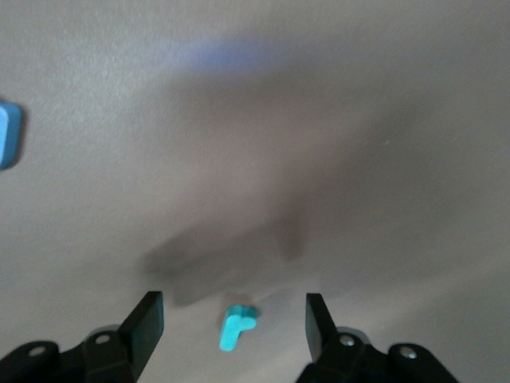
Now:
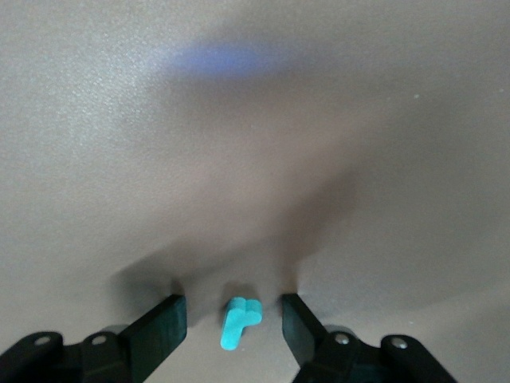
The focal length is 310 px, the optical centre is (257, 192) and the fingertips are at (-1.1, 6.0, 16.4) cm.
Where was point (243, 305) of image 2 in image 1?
[239, 312]
